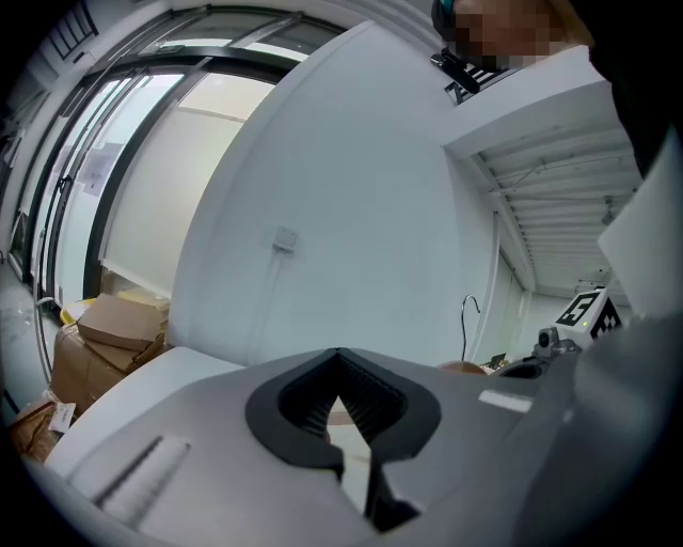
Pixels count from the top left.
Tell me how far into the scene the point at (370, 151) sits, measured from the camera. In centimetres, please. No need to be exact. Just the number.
74

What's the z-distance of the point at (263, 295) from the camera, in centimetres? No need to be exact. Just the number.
60

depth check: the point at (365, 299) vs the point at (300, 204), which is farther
point at (365, 299)

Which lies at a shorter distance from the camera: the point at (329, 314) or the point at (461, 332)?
point at (329, 314)

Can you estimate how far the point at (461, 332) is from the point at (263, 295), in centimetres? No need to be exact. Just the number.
155

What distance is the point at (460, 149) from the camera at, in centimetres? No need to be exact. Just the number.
95

